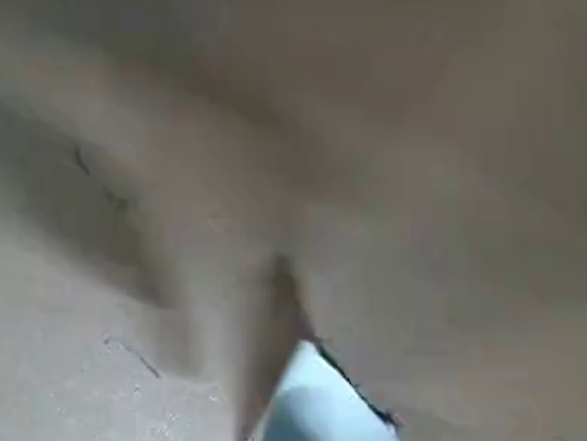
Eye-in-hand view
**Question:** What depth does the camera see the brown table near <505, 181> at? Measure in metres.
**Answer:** 0.177 m

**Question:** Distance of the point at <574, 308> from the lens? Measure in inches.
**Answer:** 7.8 in

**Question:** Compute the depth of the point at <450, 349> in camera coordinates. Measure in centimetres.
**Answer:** 19.1 cm

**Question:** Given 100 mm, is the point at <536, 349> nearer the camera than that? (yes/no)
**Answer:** no

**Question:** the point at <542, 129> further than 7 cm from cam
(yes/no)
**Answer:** yes

